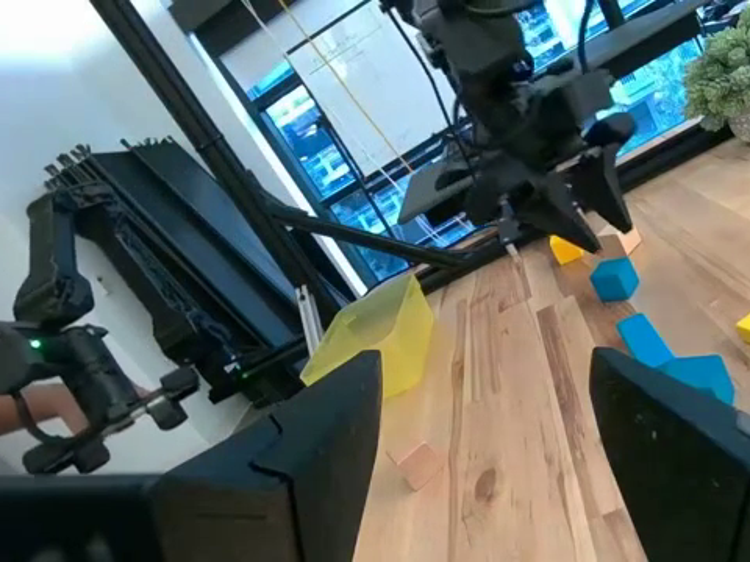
Operator: After turning this image 90 degrees to the right, is the plain block located at [647, 348] in the top or bottom half?
Robot: bottom
Operator: If this photo were rotated a quarter turn anticlockwise, which part would the plain block located at [647, 348] end up in, bottom or top?
Robot: top
